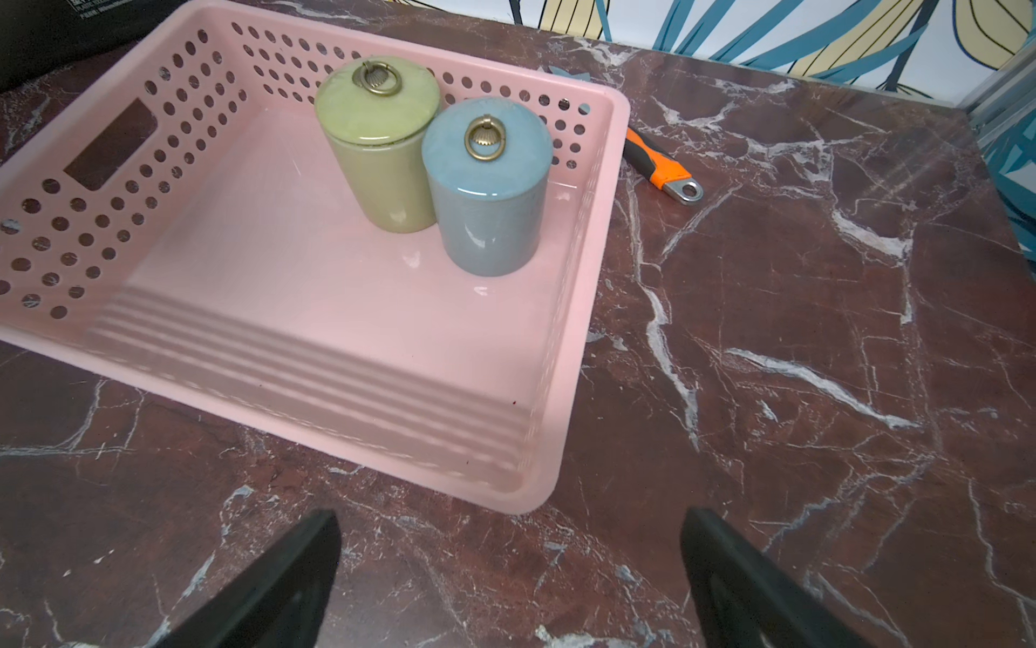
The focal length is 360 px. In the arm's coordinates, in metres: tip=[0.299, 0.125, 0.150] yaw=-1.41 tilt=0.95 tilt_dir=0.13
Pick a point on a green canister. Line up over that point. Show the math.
Green canister: pixel (379, 95)
Where the gripper would land: (499, 526)
Gap right in the image ≈ -0.081 m
Gap up in the image ≈ 0.214 m
Image right, in the arm's axes = (cos(yaw), sin(yaw)) = (cos(-1.41), sin(-1.41)) = (0.160, -0.987)
Image up, in the arm's axes = (-sin(yaw), cos(yaw)) = (0.987, 0.160)
Move = gap right × image right + gap up × image up = -0.081 × (0.160, -0.987) + 0.214 × (0.987, 0.160) = (0.198, 0.114) m
Goal = tip + move = (0.299, 0.125) + (0.198, 0.114) = (0.497, 0.239) m
Length of the move = √(0.198² + 0.114²) = 0.228 m
Lined up before the move (within 0.02 m)? 0.228 ≥ 0.02, so no
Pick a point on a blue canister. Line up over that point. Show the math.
Blue canister: pixel (487, 154)
Where the gripper would land: (499, 526)
Gap right in the image ≈ -0.013 m
Gap up in the image ≈ 0.174 m
Image right, in the arm's axes = (cos(yaw), sin(yaw)) = (cos(-1.41), sin(-1.41)) = (0.160, -0.987)
Image up, in the arm's axes = (-sin(yaw), cos(yaw)) = (0.987, 0.160)
Move = gap right × image right + gap up × image up = -0.013 × (0.160, -0.987) + 0.174 × (0.987, 0.160) = (0.170, 0.041) m
Goal = tip + move = (0.299, 0.125) + (0.170, 0.041) = (0.469, 0.166) m
Length of the move = √(0.170² + 0.041²) = 0.175 m
Lined up before the move (within 0.02 m)? 0.175 ≥ 0.02, so no
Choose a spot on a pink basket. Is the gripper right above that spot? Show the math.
Pink basket: pixel (199, 271)
Where the gripper would land: (499, 526)
Gap right in the image ≈ -0.233 m
Gap up in the image ≈ 0.157 m
Image right, in the arm's axes = (cos(yaw), sin(yaw)) = (cos(-1.41), sin(-1.41)) = (0.160, -0.987)
Image up, in the arm's axes = (-sin(yaw), cos(yaw)) = (0.987, 0.160)
Move = gap right × image right + gap up × image up = -0.233 × (0.160, -0.987) + 0.157 × (0.987, 0.160) = (0.118, 0.255) m
Goal = tip + move = (0.299, 0.125) + (0.118, 0.255) = (0.417, 0.380) m
Length of the move = √(0.118² + 0.255²) = 0.281 m
Lined up (within 0.02 m)? 0.281 ≥ 0.02, so no
